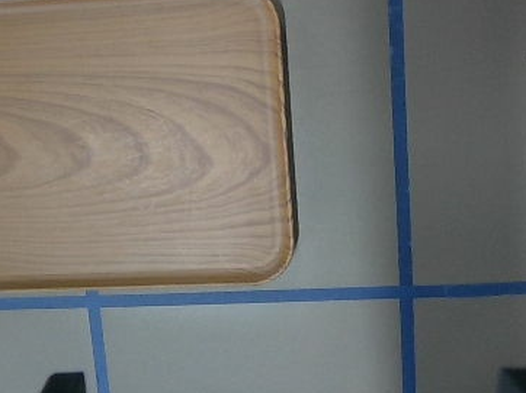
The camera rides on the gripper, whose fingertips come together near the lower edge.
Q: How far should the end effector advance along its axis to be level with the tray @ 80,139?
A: 34.6cm along the approach axis.
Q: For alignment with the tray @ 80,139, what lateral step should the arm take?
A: Maybe 13.0cm to the left.
